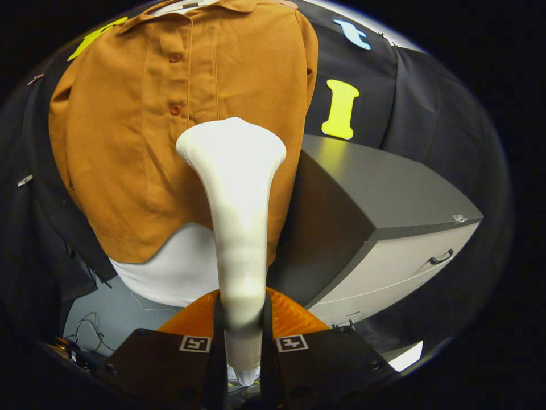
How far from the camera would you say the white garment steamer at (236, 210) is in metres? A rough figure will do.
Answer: Maybe 0.11m.
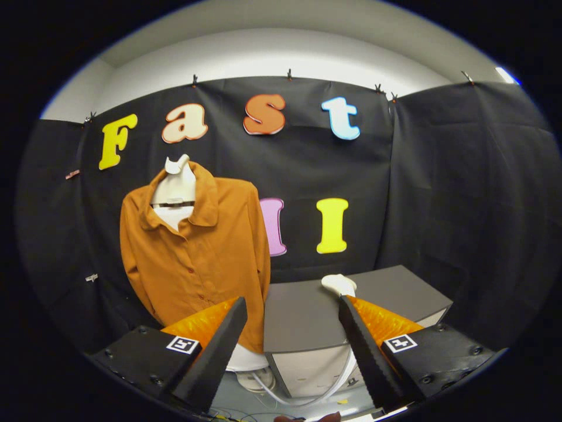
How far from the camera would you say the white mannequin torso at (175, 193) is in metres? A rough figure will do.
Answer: Maybe 0.43m.
